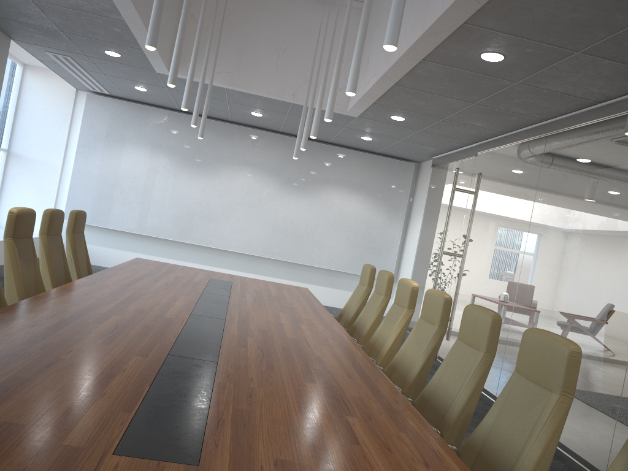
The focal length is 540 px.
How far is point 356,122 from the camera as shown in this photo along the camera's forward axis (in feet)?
28.4

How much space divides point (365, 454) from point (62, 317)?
6.83 ft

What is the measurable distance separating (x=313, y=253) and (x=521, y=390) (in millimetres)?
8327

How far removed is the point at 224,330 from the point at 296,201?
7.35 m

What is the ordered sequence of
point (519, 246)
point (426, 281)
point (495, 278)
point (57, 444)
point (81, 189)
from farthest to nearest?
point (81, 189)
point (426, 281)
point (495, 278)
point (519, 246)
point (57, 444)

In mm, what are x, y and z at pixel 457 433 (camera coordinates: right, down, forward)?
(849, 1176, 3224)

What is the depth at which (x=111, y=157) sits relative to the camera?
10469 millimetres

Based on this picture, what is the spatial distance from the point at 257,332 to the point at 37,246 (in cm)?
777

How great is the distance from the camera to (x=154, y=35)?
136 inches

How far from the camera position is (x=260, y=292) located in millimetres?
6071

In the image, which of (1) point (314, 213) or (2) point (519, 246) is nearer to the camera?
(2) point (519, 246)

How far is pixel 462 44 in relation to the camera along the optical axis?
4.69 m

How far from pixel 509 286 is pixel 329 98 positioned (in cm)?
356

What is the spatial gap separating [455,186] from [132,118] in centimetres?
623

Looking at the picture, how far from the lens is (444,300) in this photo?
4.11 metres

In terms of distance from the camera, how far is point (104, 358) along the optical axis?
2588 millimetres

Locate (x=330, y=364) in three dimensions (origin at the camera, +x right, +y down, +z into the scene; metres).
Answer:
(0.10, 0.79, 3.34)

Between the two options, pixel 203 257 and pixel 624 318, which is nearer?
pixel 624 318

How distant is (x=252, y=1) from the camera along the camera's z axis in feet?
25.5

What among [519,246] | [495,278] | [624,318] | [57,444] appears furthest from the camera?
[495,278]

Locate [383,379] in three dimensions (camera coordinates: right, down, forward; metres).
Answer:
(0.41, 0.85, 3.21)

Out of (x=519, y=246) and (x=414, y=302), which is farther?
(x=519, y=246)

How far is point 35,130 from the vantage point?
10.4 m
